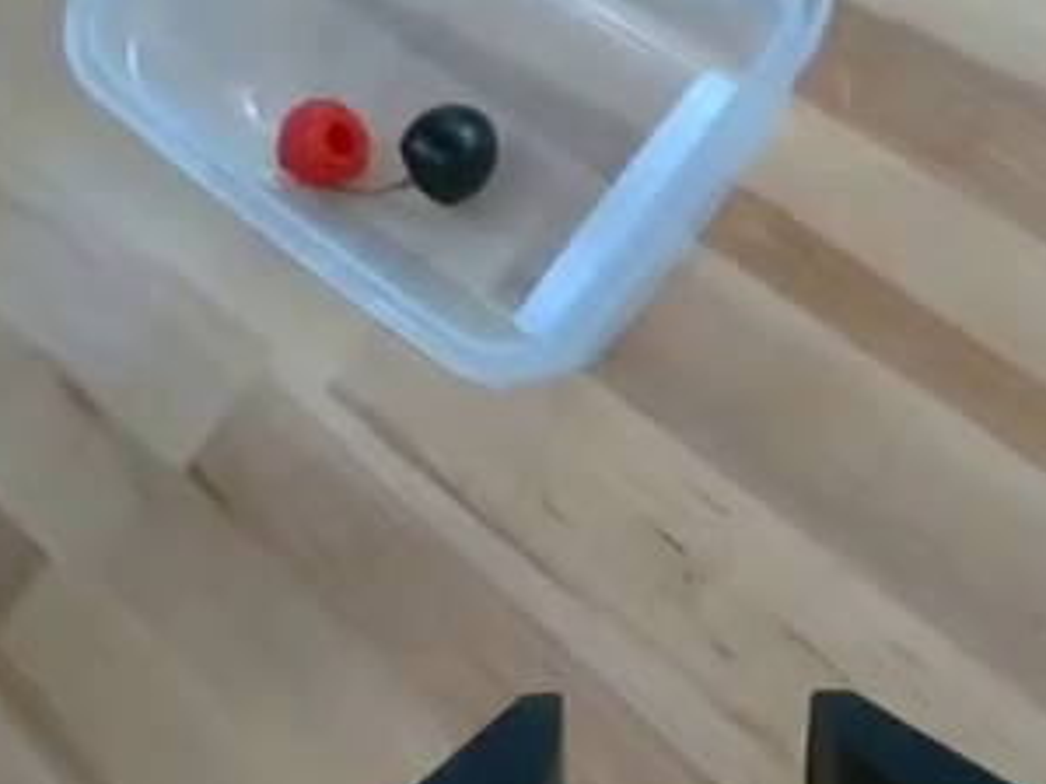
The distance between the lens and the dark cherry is 28.8 cm.
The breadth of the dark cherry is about 2.5 cm.
